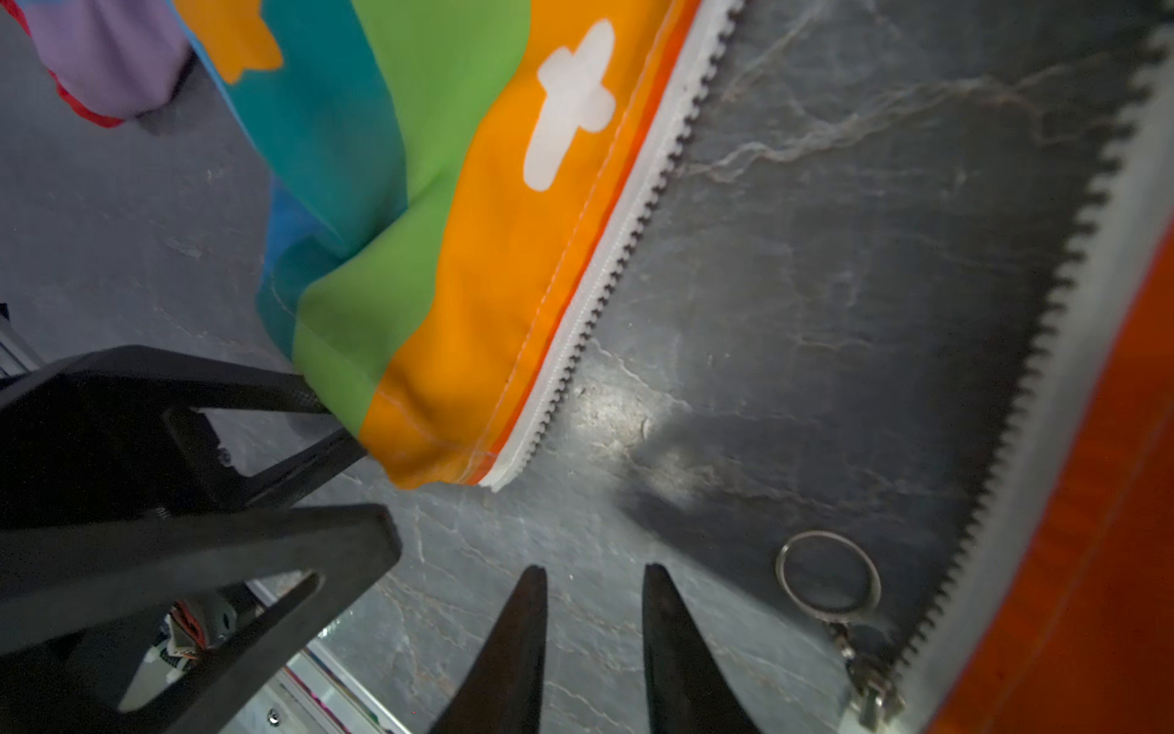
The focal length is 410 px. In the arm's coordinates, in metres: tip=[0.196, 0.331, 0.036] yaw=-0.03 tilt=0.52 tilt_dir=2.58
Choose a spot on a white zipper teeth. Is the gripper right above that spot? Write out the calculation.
White zipper teeth: at (670, 141)
Going straight down, the gripper lands at: (627, 528)
Gap right in the picture ≈ 0.011 m
Gap up in the picture ≈ 0.091 m
Picture right, in the arm's axes = (cos(yaw), sin(yaw)) = (cos(-0.03), sin(-0.03)) = (1.000, -0.030)
Picture up, in the arm's axes = (-sin(yaw), cos(yaw)) = (0.030, 1.000)
Move = gap right × picture right + gap up × picture up = 0.011 × (1.000, -0.030) + 0.091 × (0.030, 1.000) = (0.014, 0.091) m
Target = tip + move = (0.196, 0.331) + (0.014, 0.091) = (0.210, 0.422) m
Length of the move = √(0.014² + 0.091²) = 0.092 m
Lined up (within 0.02 m)? 0.092 ≥ 0.02, so no
